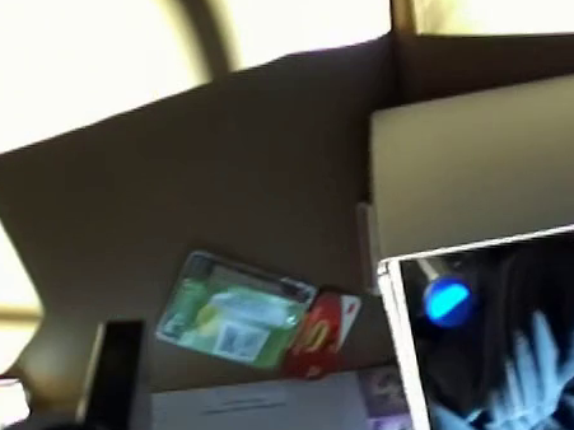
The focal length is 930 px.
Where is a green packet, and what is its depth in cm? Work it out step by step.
Location: (236, 305)
Opposite edges: (172, 293), (294, 330)
Apparent span = √((294 − 172)² + (330 − 293)²) = 127 px
Actual span ≈ 12.2 cm
Distance from the camera = focal length × actual span ÷ apparent span = 930 × 12.2 ÷ 127 = 89.3 cm
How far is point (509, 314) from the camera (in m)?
0.59
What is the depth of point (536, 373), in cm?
57.8
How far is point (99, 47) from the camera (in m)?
0.77
